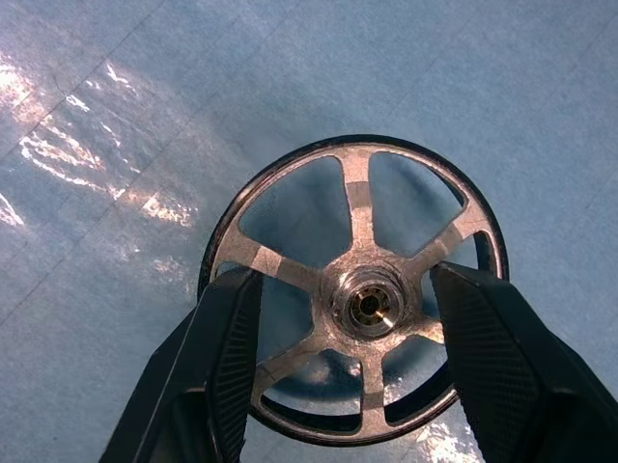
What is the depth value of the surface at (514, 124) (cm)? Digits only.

13.6

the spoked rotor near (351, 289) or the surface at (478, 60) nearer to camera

spoked rotor near (351, 289)

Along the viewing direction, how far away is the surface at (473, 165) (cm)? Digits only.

13.2

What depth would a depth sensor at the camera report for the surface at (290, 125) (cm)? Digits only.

12.3

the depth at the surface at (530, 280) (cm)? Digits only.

13.5

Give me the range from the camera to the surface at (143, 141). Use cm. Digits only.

11.8

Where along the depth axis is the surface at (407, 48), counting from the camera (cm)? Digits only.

13.0

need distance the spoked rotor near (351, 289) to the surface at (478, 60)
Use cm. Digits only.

9.9

